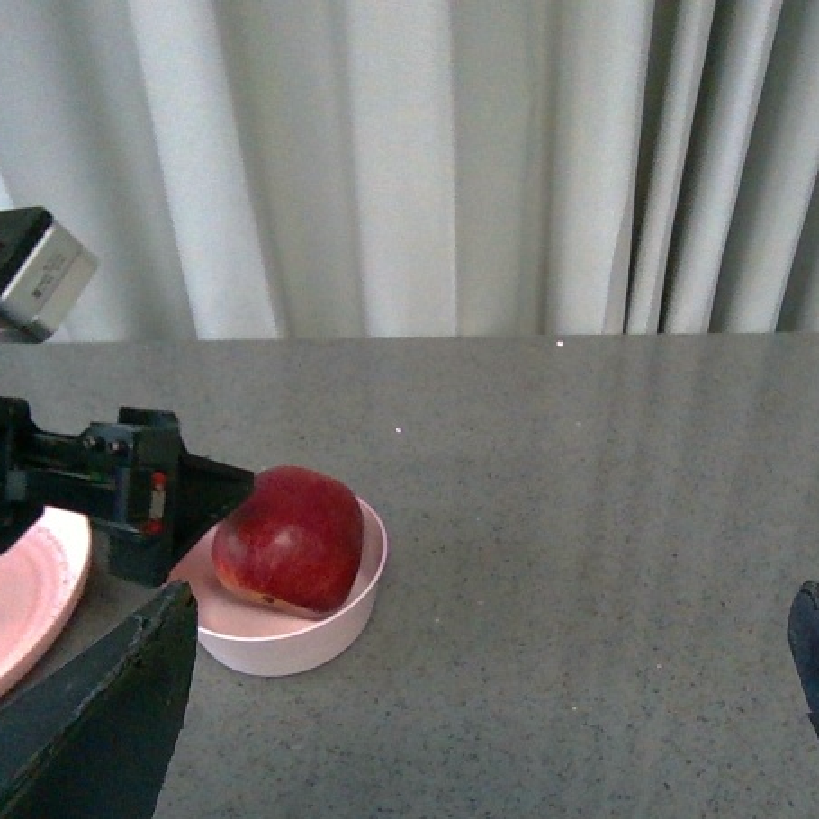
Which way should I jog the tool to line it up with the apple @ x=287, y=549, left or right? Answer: left
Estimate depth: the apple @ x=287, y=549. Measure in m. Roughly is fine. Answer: approx. 0.36 m
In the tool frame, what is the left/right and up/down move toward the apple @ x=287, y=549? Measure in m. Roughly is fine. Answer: 0.08 m to the left, then 0.16 m down
